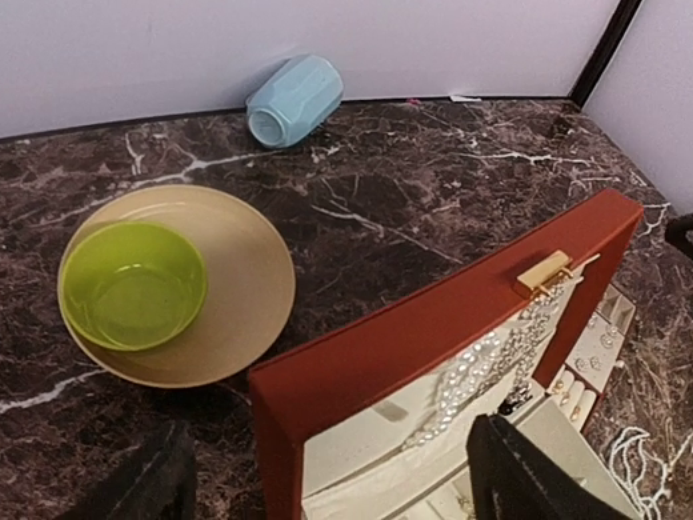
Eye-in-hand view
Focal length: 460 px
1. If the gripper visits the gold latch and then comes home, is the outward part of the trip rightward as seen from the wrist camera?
yes
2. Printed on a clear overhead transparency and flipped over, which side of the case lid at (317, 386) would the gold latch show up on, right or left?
left
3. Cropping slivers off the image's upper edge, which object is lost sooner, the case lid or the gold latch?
the gold latch
